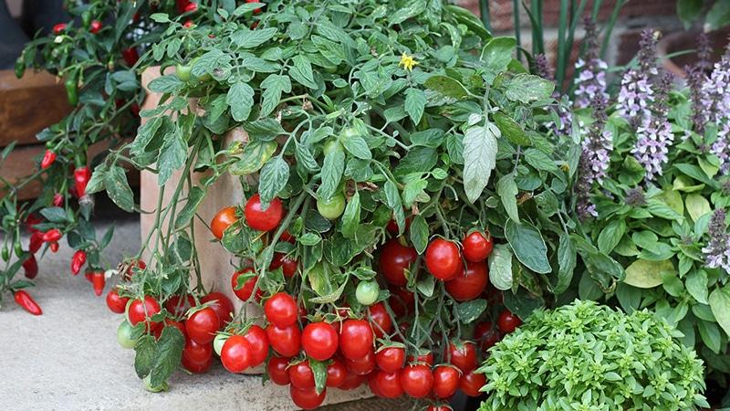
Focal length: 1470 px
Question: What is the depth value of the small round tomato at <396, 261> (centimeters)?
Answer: 95.9 cm

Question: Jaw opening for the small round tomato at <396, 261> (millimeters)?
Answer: 30 mm

